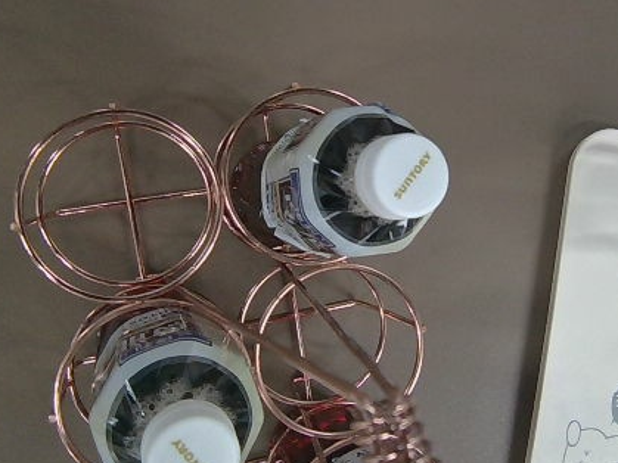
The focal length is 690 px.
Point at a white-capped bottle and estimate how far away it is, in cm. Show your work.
Position in the image: (353, 183)
Endpoints: (354, 106), (354, 255)
Size in the image = 255 - 106 = 149 px
True size: about 6.7 cm
Distance = focal length * true size / size in the image = 690 * 6.7 / 149 = 31.0 cm
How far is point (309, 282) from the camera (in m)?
0.449
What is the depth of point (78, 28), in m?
0.405
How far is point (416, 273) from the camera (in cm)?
47.2
